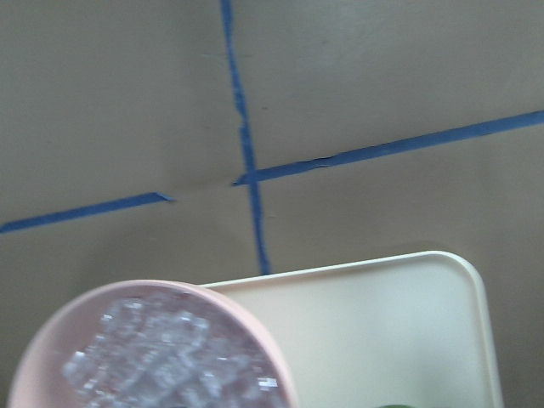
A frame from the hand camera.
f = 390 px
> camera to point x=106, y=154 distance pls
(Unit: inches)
14.7 inches
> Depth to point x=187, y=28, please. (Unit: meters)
0.362 meters
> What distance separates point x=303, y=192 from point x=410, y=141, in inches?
3.8 inches
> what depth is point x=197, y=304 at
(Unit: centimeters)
28.7 centimeters
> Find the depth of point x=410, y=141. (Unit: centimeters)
32.3 centimeters
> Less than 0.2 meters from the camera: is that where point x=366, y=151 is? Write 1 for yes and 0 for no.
0
